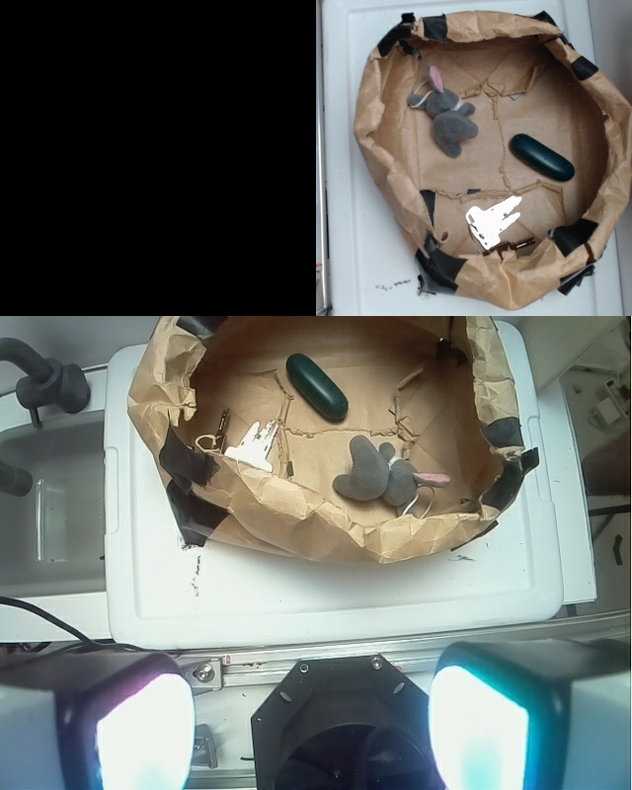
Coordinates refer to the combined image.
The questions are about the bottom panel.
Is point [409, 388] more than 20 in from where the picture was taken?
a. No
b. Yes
a

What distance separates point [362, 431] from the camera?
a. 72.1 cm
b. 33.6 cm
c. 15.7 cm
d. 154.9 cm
b

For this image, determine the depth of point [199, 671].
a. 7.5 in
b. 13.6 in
b

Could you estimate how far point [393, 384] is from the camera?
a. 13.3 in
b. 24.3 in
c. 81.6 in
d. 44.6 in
a

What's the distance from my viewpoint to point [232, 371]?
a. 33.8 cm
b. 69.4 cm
a

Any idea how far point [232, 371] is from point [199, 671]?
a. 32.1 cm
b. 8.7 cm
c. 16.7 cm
a

